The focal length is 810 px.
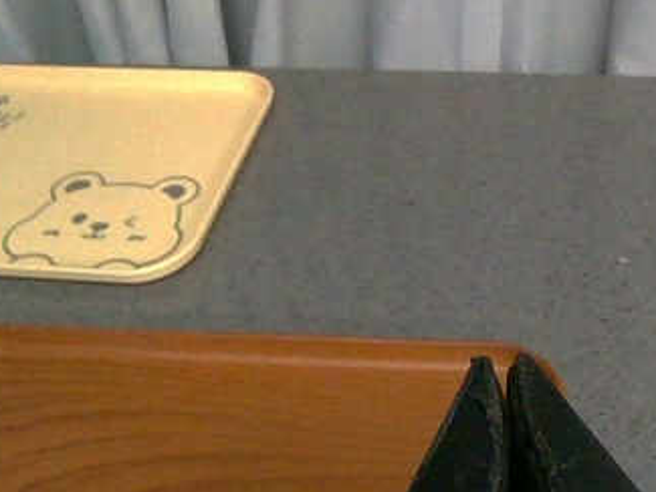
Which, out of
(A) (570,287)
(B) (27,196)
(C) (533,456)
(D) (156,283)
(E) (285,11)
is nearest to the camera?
(C) (533,456)

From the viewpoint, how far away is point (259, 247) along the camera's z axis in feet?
1.589

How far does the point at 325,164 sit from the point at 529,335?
20.2cm

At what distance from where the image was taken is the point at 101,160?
0.571m

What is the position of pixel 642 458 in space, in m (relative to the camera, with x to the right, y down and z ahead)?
(0.138, 0.094, 0.342)

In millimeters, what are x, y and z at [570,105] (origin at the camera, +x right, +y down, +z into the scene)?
(181, -105, 582)

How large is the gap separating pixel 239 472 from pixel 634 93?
416 mm

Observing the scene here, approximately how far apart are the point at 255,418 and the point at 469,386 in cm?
30.3

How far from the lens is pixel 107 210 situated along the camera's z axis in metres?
0.523

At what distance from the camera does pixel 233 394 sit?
0.395m

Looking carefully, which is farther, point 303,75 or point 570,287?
point 303,75

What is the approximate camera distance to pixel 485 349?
0.387 metres

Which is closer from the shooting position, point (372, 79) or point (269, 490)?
point (269, 490)

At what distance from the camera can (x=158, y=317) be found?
0.446 meters

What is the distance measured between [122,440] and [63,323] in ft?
0.320

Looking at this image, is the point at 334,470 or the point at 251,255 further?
the point at 251,255

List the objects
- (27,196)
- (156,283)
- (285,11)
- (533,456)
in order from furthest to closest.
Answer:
(285,11) → (27,196) → (156,283) → (533,456)

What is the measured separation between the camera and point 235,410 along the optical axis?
387 mm

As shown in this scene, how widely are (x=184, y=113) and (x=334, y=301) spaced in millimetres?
242

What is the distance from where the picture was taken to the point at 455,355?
1.284 ft

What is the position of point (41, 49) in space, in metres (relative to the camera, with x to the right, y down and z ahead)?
(-0.241, -0.168, 0.709)

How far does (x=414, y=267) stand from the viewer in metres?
0.456

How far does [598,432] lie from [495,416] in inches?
11.74
